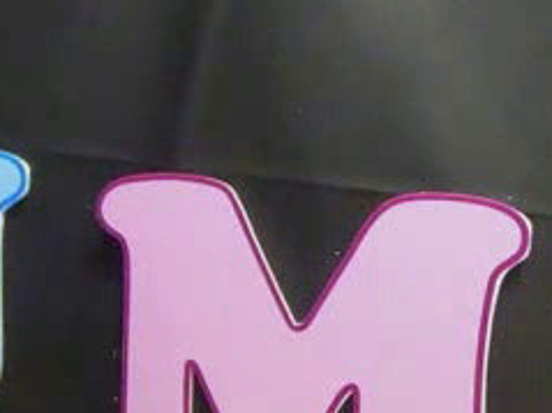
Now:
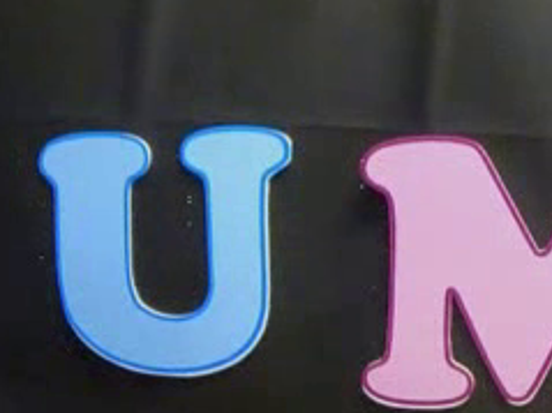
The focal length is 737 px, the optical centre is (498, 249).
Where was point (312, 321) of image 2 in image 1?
[44, 384]
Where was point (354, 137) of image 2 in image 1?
[95, 169]
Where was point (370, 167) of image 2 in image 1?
[107, 207]
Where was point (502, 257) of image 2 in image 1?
[251, 328]
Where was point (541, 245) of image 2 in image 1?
[298, 317]
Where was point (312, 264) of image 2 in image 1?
[44, 317]
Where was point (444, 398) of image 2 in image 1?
out of view
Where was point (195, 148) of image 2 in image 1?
out of view
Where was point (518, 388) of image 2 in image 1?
out of view
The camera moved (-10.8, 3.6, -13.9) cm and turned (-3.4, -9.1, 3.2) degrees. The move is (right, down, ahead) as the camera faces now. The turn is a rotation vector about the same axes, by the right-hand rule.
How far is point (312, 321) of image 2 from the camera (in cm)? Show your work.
Match in image 1: (44, 384)
Lens distortion: too large to triangulate
Estimated depth: about 76.1 cm
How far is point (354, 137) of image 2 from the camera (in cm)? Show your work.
Match in image 1: (95, 169)
Lens distortion: too large to triangulate
Estimated depth: about 74.5 cm
